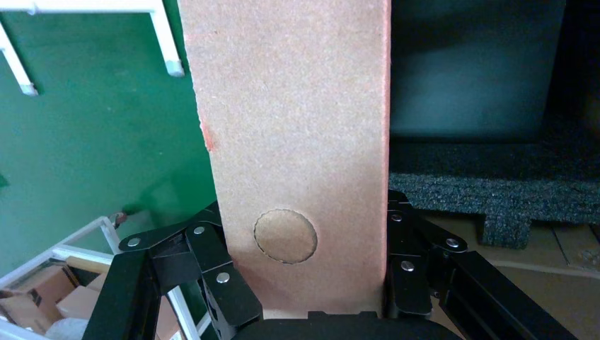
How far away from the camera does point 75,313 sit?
888 mm

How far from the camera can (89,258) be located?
102.4 centimetres

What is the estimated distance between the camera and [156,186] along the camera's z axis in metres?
1.153

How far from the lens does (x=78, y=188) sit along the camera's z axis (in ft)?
4.427

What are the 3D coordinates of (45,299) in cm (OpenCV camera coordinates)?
(-83.8, 41.2, 100.3)

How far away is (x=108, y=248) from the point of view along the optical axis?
1262 millimetres

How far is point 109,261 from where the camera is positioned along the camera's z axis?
99.8 centimetres

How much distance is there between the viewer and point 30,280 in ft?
3.341

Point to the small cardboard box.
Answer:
(297,142)

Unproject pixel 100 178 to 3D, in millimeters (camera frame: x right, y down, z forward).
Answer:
(-826, 18, 1258)

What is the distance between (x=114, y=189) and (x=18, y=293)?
446 mm

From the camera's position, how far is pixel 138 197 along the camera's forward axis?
123.3 centimetres

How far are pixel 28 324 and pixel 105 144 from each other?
25.65 inches
